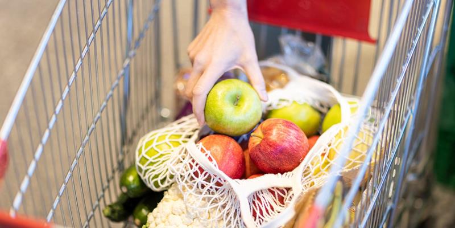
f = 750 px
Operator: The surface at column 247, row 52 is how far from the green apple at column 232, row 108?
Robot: 9.2 cm
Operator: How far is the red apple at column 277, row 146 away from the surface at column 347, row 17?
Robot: 34.8 cm
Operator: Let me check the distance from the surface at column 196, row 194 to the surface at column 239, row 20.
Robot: 25.2 cm
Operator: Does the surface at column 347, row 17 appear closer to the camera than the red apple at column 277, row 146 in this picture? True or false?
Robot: false
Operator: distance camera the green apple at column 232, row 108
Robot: 98.3 cm
